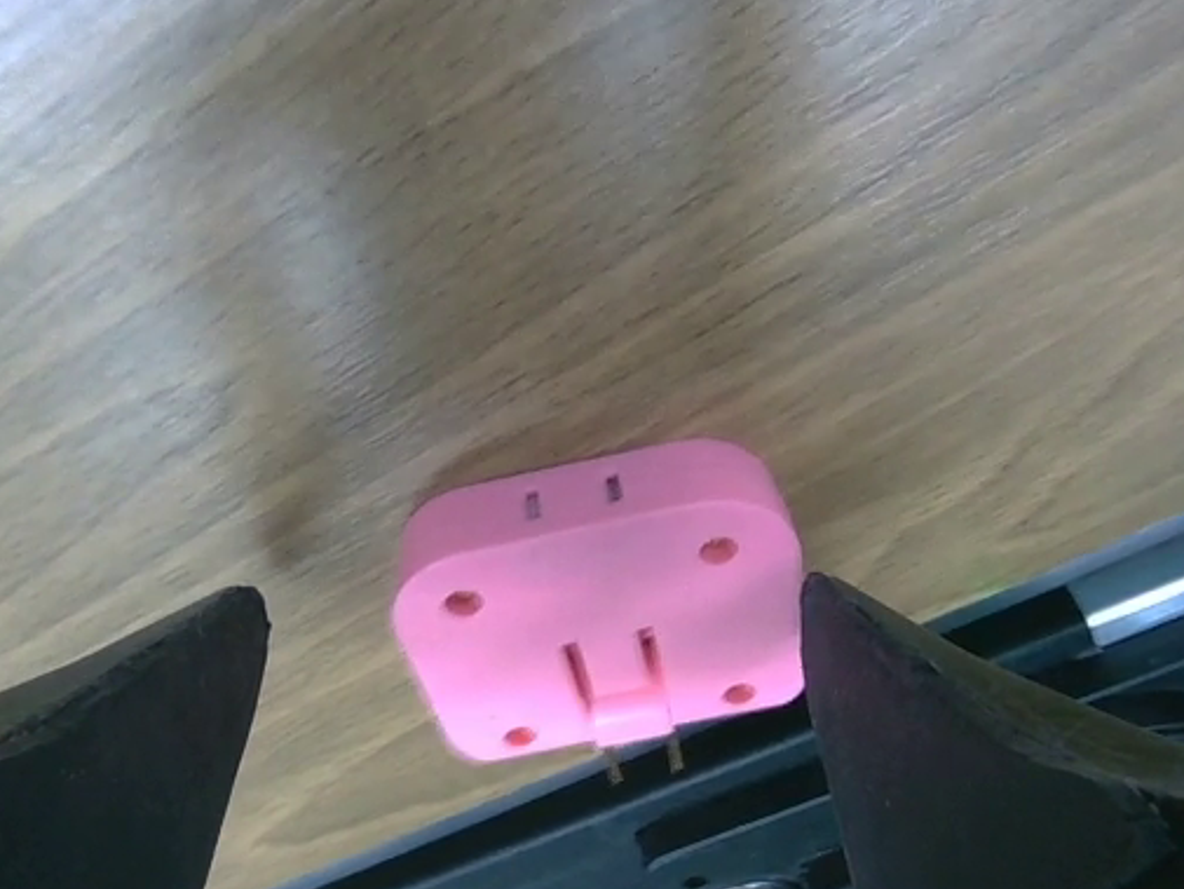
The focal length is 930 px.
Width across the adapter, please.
0.064 metres
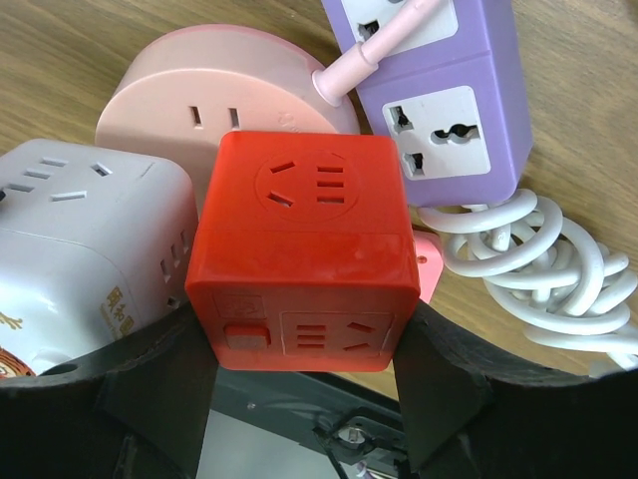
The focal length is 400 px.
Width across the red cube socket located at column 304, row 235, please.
0.057 metres
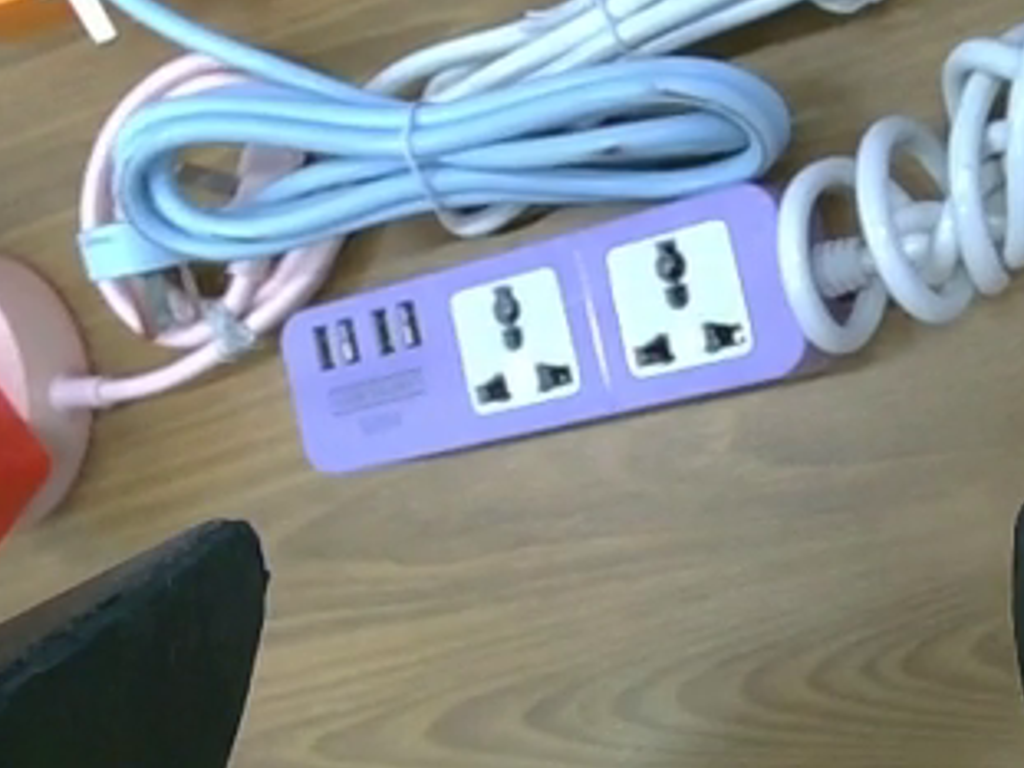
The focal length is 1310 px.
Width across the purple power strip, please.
0.047 metres
